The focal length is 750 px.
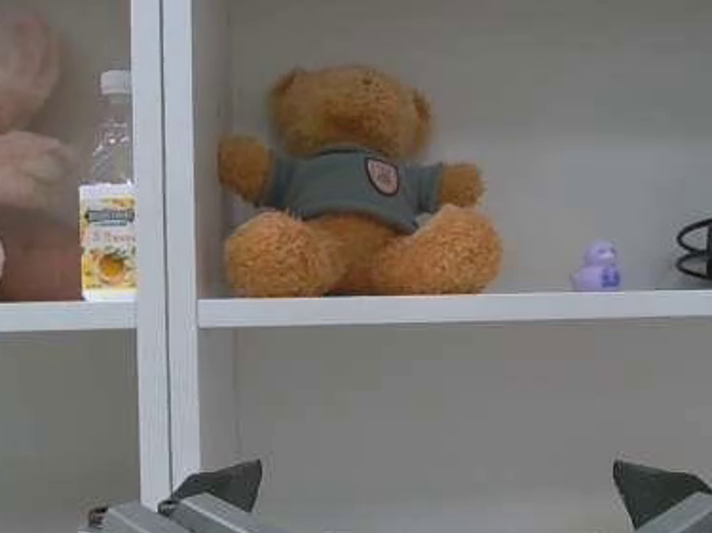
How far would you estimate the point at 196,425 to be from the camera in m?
0.482

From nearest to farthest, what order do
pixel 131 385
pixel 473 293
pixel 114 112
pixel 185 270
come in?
pixel 185 270, pixel 473 293, pixel 114 112, pixel 131 385

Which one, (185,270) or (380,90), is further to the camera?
(380,90)

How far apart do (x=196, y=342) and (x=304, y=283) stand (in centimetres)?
8.1

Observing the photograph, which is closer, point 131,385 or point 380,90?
point 380,90

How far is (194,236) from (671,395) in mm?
520

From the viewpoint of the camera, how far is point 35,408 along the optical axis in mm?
709

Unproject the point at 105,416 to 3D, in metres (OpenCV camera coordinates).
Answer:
(-0.237, 0.143, 0.713)

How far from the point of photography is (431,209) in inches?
25.37

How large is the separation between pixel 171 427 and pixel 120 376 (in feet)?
0.839

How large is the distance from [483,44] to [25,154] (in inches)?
17.14

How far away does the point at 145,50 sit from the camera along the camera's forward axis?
1.623ft

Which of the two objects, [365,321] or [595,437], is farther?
[595,437]

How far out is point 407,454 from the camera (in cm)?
72.7

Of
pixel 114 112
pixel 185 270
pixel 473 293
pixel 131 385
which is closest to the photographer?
pixel 185 270

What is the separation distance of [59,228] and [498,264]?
396 millimetres

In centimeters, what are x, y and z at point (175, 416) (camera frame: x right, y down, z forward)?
(-11.6, 9.7, 48.3)

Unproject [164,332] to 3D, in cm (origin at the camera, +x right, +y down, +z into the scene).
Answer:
(-12.3, 4.3, 48.5)

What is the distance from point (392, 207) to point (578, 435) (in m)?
0.317

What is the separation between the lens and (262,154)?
2.085ft

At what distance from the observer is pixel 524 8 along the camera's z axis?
0.756 m

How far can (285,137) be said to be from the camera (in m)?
0.675

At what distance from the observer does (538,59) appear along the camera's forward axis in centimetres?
75.6
